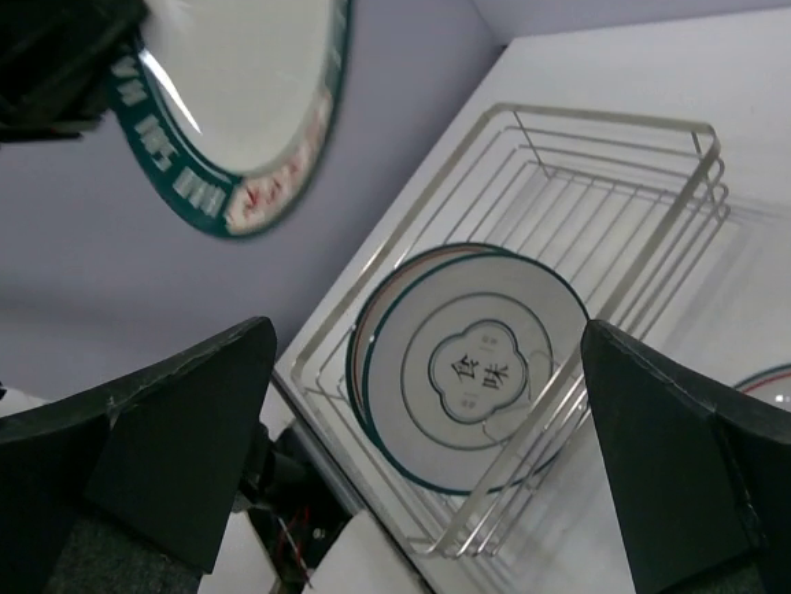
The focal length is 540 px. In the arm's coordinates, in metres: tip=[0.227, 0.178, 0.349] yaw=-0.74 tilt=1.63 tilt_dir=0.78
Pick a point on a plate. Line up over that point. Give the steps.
Plate: at (466, 347)
Going straight down, the gripper lands at: (754, 583)
Gap right in the picture ≈ -0.124 m
Gap up in the picture ≈ 0.159 m
Picture right, in the arm's axes = (cos(yaw), sin(yaw)) = (cos(-0.74), sin(-0.74)) = (0.738, -0.674)
Picture up, in the arm's axes = (-sin(yaw), cos(yaw)) = (0.674, 0.738)
Move = gap right * picture right + gap up * picture up = -0.124 * (0.738, -0.674) + 0.159 * (0.674, 0.738) = (0.016, 0.201) m
Target = tip + move = (0.227, 0.178) + (0.016, 0.201) = (0.243, 0.379) m
Distance to move = sqrt(0.016^2 + 0.201^2) = 0.202 m
Lined up before the move (within 0.02 m)? 0.202 >= 0.02, so no
